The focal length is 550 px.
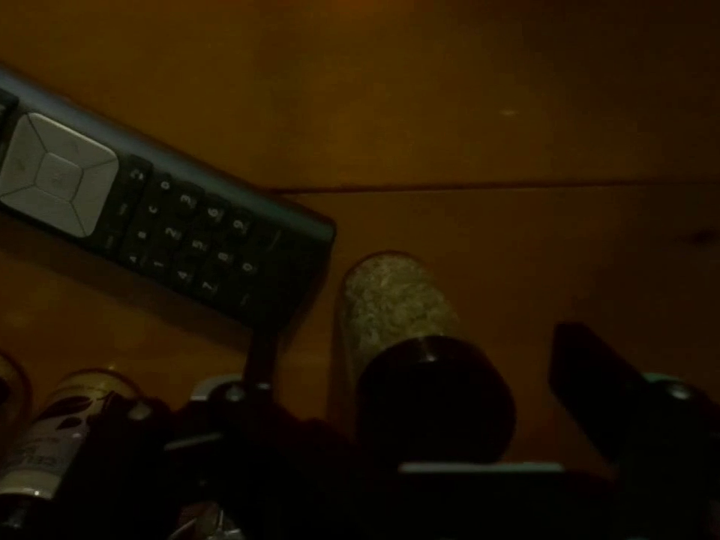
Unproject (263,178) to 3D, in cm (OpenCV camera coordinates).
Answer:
(-3.9, -3.7, 21.8)

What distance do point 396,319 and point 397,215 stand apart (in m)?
0.073

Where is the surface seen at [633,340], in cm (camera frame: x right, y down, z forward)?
(12.5, 3.2, 26.4)

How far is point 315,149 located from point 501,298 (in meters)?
0.105

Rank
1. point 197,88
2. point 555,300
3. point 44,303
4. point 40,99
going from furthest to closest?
point 555,300
point 44,303
point 197,88
point 40,99

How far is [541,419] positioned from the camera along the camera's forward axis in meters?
0.276

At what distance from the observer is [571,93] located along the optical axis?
220mm

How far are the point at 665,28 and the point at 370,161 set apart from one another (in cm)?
11.8

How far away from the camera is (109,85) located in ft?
0.654

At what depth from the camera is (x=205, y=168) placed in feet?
0.645

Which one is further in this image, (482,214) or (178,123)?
(482,214)

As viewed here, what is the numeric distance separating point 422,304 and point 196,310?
0.356ft

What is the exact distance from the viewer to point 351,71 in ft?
0.682

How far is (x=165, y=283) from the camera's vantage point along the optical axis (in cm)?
20.5

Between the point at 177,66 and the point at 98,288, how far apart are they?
0.320ft

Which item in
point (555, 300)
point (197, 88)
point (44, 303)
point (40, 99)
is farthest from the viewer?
point (555, 300)

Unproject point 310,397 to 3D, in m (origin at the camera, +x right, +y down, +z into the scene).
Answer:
(-0.024, 0.060, 0.257)

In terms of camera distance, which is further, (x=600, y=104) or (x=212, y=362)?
(x=212, y=362)

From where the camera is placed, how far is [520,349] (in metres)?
0.259

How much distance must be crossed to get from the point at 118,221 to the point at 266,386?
108 millimetres

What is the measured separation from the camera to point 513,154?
22.6 cm

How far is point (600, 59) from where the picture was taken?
0.711 feet

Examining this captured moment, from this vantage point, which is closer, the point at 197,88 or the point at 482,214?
the point at 197,88
